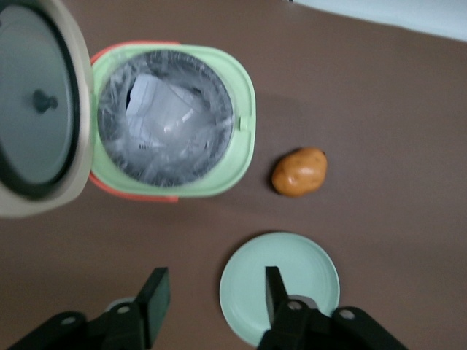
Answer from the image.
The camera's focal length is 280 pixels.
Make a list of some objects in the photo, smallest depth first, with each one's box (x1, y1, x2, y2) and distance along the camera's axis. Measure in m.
brown potato: [271, 147, 328, 197], 0.422 m
light green plate: [220, 232, 340, 347], 0.478 m

